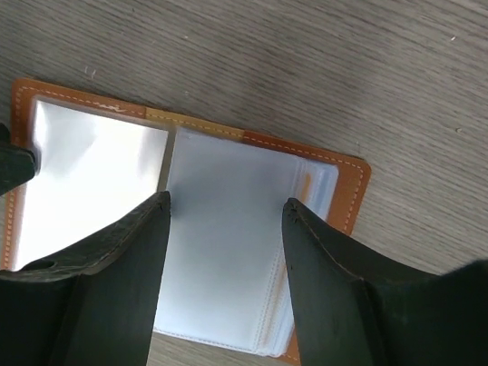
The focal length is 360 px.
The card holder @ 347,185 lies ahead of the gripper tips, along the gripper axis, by 1.0 centimetres.
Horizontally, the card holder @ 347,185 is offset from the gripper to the right.
